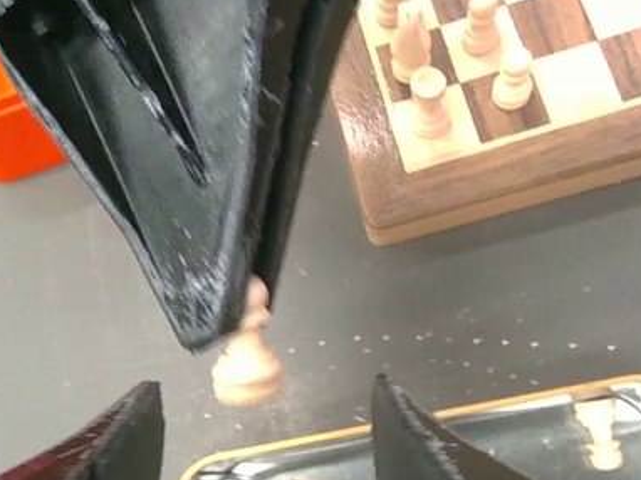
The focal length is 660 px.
Would the test x < width / 2 evaluate to true for the pale pawn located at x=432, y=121? Answer: No.
If x were measured leftward from the right edge, which of the pale pawn and the image centre would have the higher x, the centre or the object? Answer: The centre.
